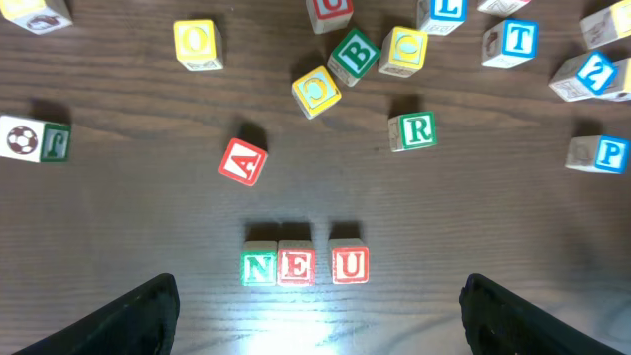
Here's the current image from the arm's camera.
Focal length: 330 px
At what distance from the camera does the spot at pixel [531, 264] appear?
12.5 in

I'm wondering how far the spot at pixel [217, 69] is from the spot at pixel [481, 76].
9.4 in

Need depth of the spot at pixel [481, 76] from the camera.
11.8 in

What depth does the camera see the spot at pixel [217, 69] at?
10.9 in

Distance of the spot at pixel [478, 159] from the lens?
12.0 in

Distance of the spot at pixel [459, 35] relative to the spot at pixel [531, 264]?
9.1 in

If you stretched a string from the spot at pixel [476, 17] straight to the spot at pixel [478, 159], how long would it be?
5.2 in

